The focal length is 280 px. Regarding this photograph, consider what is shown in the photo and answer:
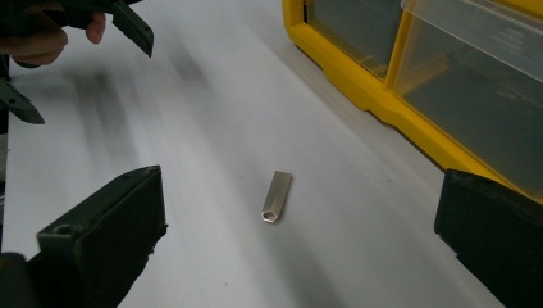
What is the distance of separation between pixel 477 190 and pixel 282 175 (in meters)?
0.138

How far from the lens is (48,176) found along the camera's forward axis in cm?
23.4

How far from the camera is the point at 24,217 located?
0.698 feet

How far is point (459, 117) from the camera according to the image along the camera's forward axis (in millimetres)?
167

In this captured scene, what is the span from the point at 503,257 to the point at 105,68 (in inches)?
14.70

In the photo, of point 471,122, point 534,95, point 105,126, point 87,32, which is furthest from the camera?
point 105,126

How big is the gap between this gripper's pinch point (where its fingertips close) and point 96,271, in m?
0.073

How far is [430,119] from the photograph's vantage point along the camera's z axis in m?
0.186

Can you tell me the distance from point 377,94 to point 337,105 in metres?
0.039

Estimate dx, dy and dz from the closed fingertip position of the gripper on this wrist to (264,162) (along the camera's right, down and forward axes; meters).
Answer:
(-0.014, 0.000, 0.103)

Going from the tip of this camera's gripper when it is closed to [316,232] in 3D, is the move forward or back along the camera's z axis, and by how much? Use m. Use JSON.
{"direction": "forward", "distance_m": 0.066}

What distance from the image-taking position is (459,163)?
0.559 feet

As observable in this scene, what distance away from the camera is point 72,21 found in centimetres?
23.0

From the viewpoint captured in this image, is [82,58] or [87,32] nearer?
[87,32]

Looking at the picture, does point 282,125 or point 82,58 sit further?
point 82,58

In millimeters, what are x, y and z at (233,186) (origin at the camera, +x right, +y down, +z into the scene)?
(-28, 24, 206)

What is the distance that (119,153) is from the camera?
240mm

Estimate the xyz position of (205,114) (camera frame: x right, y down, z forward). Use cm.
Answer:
(-6.0, -3.5, 25.4)

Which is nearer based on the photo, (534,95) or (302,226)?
(534,95)

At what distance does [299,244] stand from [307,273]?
0.018 m

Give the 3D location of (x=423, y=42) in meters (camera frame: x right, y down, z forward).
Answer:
(0.090, -0.066, 0.164)

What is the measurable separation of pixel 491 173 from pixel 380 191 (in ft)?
0.204

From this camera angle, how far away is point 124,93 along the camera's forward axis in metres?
0.288

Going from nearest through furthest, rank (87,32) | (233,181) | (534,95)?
(534,95) < (233,181) < (87,32)

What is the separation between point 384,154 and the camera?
206 mm

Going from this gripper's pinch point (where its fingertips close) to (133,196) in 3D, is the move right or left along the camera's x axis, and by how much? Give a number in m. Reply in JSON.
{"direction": "left", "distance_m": 0.044}

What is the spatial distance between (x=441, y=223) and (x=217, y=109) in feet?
0.684
